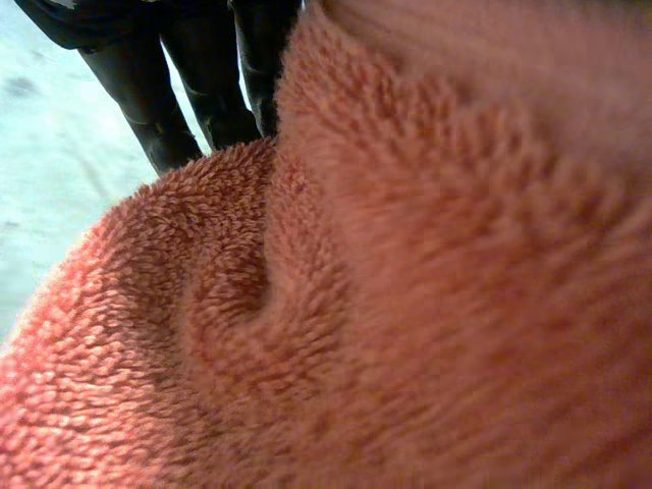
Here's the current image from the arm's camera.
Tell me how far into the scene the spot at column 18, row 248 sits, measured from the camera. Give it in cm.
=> 57.4 cm.
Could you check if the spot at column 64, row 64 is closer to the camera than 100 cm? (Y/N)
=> Y.
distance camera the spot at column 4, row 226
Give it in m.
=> 0.582 m.
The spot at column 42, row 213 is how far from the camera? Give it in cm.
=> 60.5 cm.
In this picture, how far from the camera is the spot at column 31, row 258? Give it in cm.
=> 57.3 cm.
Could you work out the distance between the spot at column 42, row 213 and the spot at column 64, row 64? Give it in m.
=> 0.320 m.
